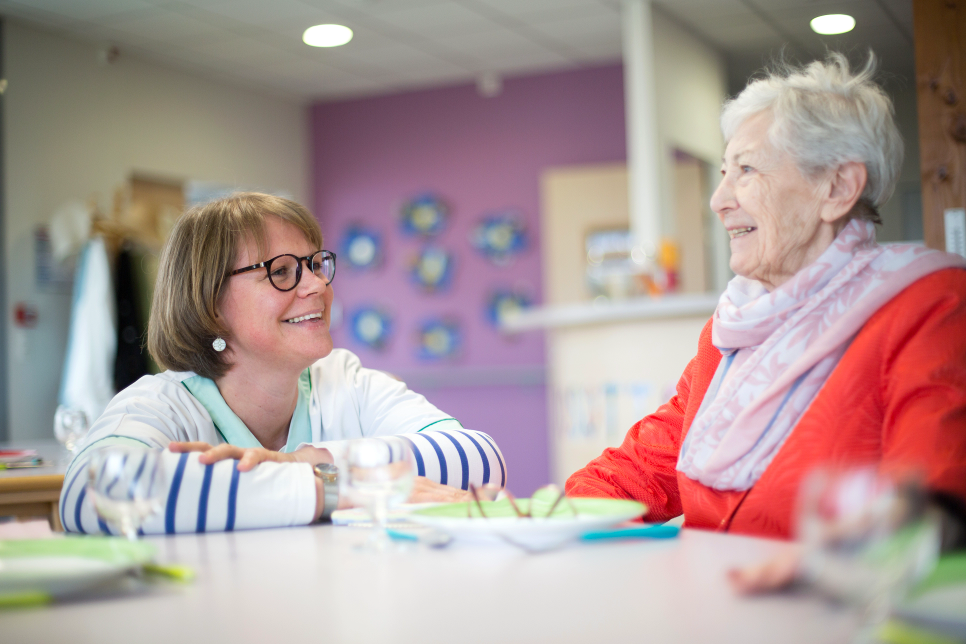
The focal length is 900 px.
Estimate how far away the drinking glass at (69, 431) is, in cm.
235.7
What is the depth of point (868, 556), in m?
0.622
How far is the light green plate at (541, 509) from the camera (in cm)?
110.5
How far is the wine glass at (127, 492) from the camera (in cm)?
99.9
